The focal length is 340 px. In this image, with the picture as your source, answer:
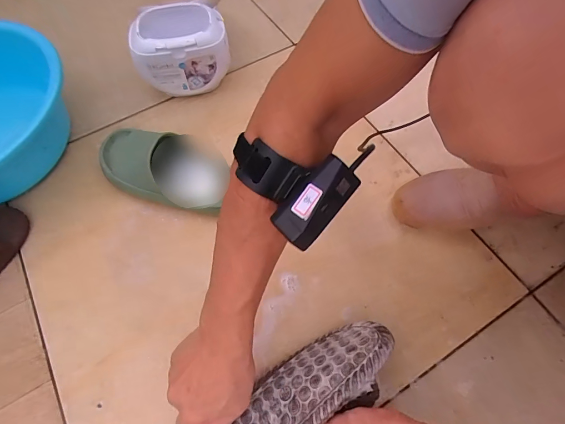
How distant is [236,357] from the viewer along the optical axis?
31.6 cm

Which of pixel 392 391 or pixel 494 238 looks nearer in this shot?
pixel 392 391

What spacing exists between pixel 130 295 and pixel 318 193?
1.157 feet

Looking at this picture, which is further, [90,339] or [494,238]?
[494,238]

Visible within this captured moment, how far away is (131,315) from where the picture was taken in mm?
460

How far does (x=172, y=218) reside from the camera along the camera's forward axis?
50.1cm

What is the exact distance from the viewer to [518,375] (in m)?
0.436

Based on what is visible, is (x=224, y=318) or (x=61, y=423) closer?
(x=224, y=318)

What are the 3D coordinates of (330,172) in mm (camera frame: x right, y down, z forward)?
(34, -29, 245)

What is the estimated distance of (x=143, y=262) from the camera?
483mm

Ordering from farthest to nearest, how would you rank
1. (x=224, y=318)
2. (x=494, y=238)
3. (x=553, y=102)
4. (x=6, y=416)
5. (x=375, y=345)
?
(x=494, y=238)
(x=6, y=416)
(x=375, y=345)
(x=224, y=318)
(x=553, y=102)

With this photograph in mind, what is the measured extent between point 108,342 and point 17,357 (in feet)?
0.401

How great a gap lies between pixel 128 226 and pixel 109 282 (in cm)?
8.4

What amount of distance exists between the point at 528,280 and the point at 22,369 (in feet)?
2.286

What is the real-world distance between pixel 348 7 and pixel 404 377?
41.8 cm

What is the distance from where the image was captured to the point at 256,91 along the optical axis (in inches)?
26.06

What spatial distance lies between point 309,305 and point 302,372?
0.096m

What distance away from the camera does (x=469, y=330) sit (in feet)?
1.501

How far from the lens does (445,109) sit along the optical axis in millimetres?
206

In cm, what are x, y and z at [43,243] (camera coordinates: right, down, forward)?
(-37.3, 4.8, 51.4)

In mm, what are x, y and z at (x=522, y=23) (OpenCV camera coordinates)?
(108, -85, 153)

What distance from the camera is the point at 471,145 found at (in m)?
0.197

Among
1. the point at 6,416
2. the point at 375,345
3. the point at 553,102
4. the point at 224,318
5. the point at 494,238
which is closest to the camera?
the point at 553,102
